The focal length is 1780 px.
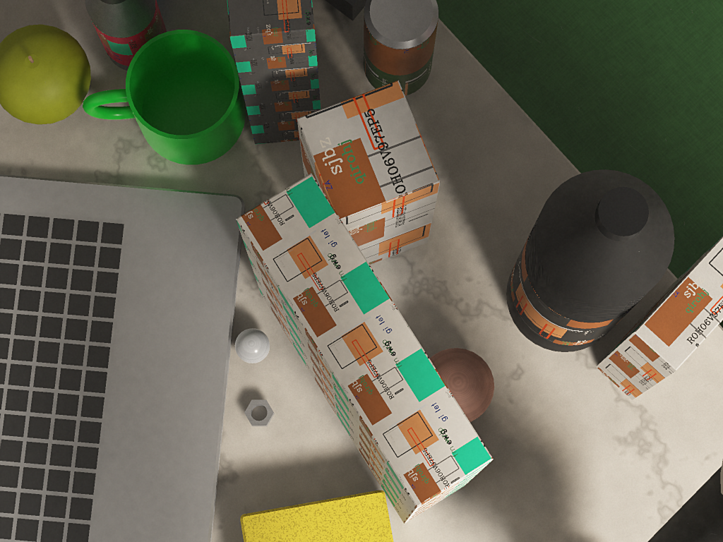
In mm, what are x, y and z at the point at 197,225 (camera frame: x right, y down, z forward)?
(-125, -35, 1361)

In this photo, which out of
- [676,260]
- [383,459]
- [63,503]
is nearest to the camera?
[383,459]

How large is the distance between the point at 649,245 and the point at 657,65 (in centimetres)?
97.5

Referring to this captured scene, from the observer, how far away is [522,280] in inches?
48.99

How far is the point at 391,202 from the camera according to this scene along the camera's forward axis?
1168 mm

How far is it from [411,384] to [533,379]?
309 millimetres

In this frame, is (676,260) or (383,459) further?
(676,260)

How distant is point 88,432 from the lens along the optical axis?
4.372ft

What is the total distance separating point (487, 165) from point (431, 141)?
4.7 cm

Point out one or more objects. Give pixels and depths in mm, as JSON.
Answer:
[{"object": "mug", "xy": [180, 97], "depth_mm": 1387}, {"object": "box", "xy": [373, 170], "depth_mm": 1166}]

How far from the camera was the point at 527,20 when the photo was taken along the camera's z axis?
6.704 feet

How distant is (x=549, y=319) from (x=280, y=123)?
0.839 ft

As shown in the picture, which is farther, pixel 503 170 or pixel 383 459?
pixel 503 170

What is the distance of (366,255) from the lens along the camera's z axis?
1.321 m

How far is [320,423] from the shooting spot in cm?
134.7

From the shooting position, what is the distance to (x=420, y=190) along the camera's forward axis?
1168 mm

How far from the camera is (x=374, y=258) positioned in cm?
135.0

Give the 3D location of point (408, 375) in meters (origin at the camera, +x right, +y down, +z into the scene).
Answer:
(0.028, 0.062, 1.063)
